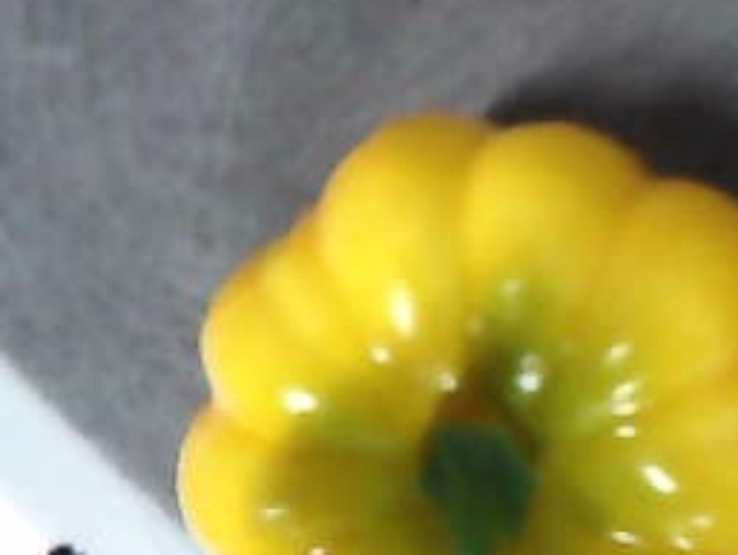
<question>Tell me the distance from the camera to the point at [165, 274]. In cm, please.</question>
<answer>20.8 centimetres</answer>
<question>Checking: how far is the pumpkin near [518, 444] from my camera right now in cm?</question>
<answer>14.3 centimetres</answer>
<question>Which is at less depth: the point at [325, 421] or the point at [104, 4]?</question>
<answer>the point at [325, 421]</answer>
<question>In this picture, how far from the camera is the point at [179, 349] in cm?</question>
<answer>20.9 centimetres</answer>
<question>How far does the camera sit from the point at [130, 136] in cm?</question>
<answer>20.7 centimetres</answer>
<question>Estimate how far from the lens the point at [12, 248] is. In cm, please.</question>
<answer>21.5 centimetres</answer>
<question>Does the gap between the lens and the point at [541, 110] exceed 10 centimetres? (Y/N)</question>
<answer>Y</answer>
<question>Quick check: how far is the pumpkin near [518, 444] from the point at [130, 136] in cm?</question>
<answer>9.2 centimetres</answer>
